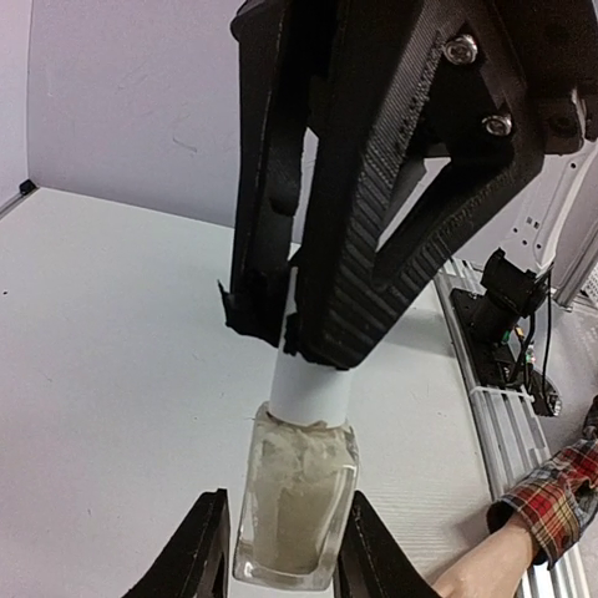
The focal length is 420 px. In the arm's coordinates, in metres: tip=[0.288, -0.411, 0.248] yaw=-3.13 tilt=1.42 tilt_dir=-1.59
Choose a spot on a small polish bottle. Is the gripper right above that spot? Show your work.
Small polish bottle: pixel (303, 451)
Where the gripper would land: (287, 505)
Gap right in the image ≈ -0.004 m
Gap up in the image ≈ -0.006 m (measured parallel to the ground, though from here the point appears above the landing spot)
Image right, in the arm's axes = (cos(yaw), sin(yaw)) = (cos(-3.13), sin(-3.13)) = (-1.000, -0.012)
Image up, in the arm's axes = (-sin(yaw), cos(yaw)) = (0.012, -1.000)
Move = gap right * image right + gap up * image up = -0.004 * (-1.000, -0.012) + (-0.006) * (0.012, -1.000) = (0.004, 0.006) m
Goal = tip + move = (0.288, -0.411) + (0.004, 0.006) = (0.292, -0.405) m
Length of the move = sqrt(0.004^2 + 0.006^2) = 0.007 m
Lined up (within 0.02 m)? 0.007 < 0.02, so yes
